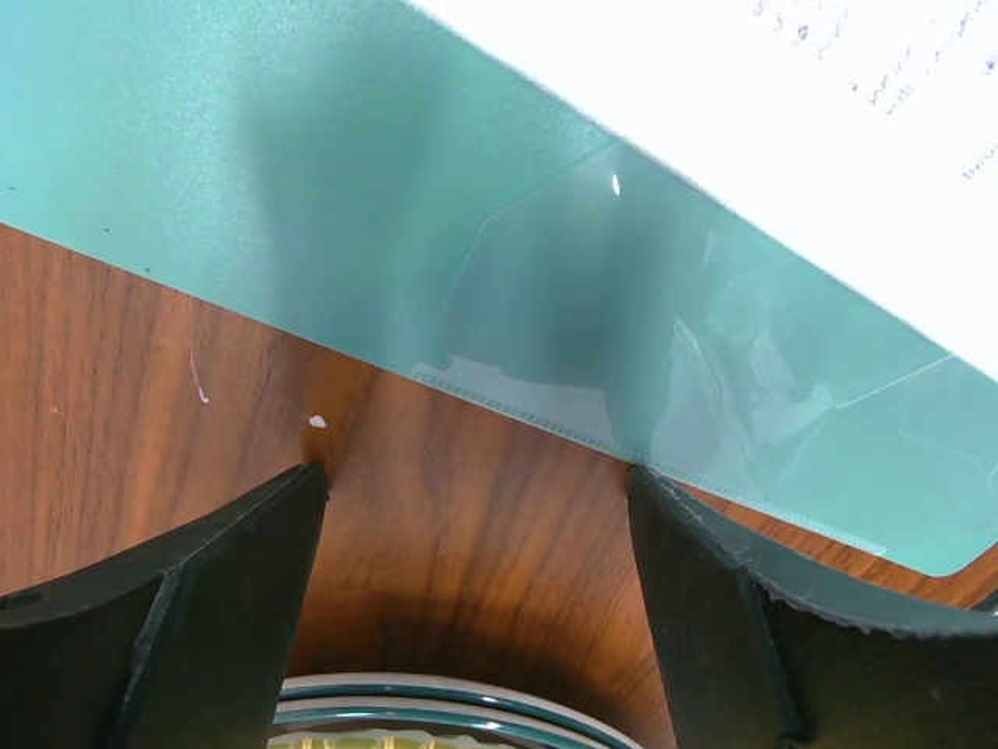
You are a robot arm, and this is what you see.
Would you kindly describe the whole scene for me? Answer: A translucent teal sheet or folder with a clear, tape-like patch lies across a brown wood-grain surface, with white paper bearing faint writing at the upper right. Two dark gripper fingers reach in from the lower corners. Between them, the curved rim of a round object shows at the bottom edge.
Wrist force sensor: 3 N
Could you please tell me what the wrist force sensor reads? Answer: 3 N
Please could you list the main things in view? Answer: Teal sheet, white paper with writing, wood-grain surface, dark gripper fingers, round rimmed object
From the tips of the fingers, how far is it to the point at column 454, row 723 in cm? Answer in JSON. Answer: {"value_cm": 6.3}
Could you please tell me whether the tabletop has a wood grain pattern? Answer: Yes, it does.
